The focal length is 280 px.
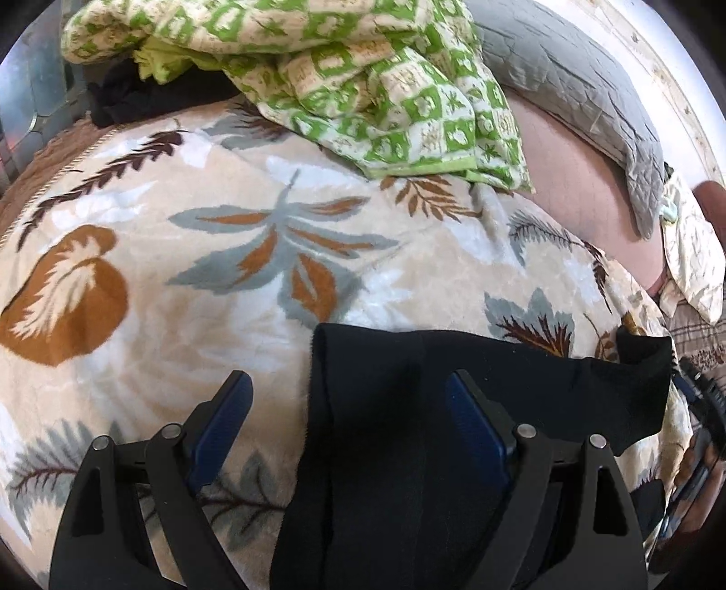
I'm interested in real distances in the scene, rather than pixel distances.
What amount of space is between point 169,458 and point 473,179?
1.187 feet

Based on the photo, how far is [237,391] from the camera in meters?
0.096

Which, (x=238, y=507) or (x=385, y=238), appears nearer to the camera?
(x=238, y=507)

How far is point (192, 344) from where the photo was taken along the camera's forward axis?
0.133m

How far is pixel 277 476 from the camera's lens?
0.113m

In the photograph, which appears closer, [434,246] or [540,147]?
[434,246]

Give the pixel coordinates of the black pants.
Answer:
(408,409)

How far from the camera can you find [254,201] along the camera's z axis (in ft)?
0.651

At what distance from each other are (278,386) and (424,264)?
13.8 cm

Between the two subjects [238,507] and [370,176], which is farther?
[370,176]

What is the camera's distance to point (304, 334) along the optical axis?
0.153 m

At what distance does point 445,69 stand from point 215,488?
40.1cm

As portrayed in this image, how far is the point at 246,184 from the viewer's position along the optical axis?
0.205 m

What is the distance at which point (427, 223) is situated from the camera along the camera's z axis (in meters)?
0.236

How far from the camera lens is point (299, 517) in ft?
0.328

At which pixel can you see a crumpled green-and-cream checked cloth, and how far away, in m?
(385, 81), 0.212 m

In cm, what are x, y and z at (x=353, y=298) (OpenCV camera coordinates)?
(0.2, 0.1, 17.3)

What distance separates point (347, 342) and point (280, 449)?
0.208ft

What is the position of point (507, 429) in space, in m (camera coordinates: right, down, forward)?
(0.050, 0.042, 0.071)
